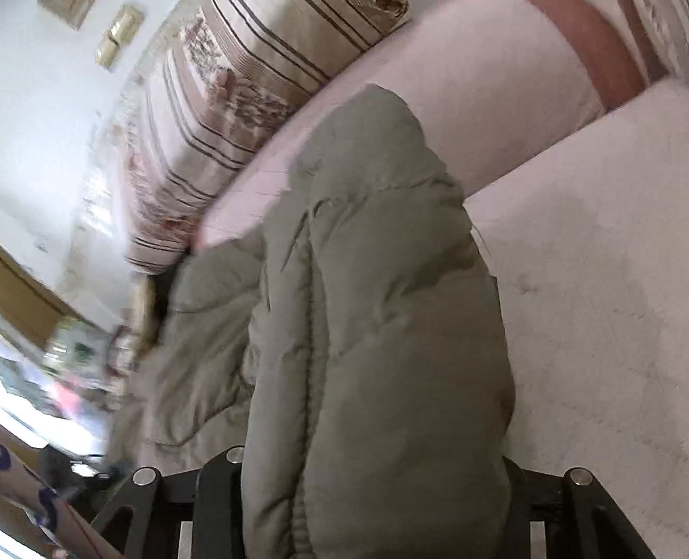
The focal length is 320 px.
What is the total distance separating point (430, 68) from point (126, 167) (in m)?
0.599

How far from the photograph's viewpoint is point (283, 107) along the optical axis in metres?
0.431

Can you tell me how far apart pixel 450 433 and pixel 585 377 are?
0.150 meters

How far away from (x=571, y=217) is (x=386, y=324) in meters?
0.237

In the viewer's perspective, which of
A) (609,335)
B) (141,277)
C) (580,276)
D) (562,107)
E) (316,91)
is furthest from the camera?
(141,277)

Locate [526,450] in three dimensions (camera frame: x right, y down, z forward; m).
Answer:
(0.105, 0.097, 0.146)

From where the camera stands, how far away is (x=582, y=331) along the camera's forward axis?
0.164 meters

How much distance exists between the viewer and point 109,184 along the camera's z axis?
61.3 cm

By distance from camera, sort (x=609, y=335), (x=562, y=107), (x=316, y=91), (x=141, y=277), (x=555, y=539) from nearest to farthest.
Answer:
(x=555, y=539) → (x=609, y=335) → (x=562, y=107) → (x=316, y=91) → (x=141, y=277)

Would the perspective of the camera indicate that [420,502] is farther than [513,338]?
No

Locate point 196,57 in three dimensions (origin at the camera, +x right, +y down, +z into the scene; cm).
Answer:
(-24.3, -36.8, 39.5)

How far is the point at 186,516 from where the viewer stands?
2.39 inches

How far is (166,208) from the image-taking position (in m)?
0.528

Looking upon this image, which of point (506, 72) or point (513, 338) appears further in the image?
point (506, 72)

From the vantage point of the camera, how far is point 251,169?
47.8 centimetres

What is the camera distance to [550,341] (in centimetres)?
17.7

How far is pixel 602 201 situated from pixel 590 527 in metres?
0.261

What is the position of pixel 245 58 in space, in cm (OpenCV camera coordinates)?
(-13.8, -30.6, 35.5)

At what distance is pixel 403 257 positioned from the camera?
0.285 ft

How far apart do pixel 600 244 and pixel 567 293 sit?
0.051 meters

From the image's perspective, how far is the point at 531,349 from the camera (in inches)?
7.28

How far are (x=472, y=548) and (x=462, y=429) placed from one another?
2.6 cm

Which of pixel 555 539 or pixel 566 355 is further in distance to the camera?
pixel 566 355
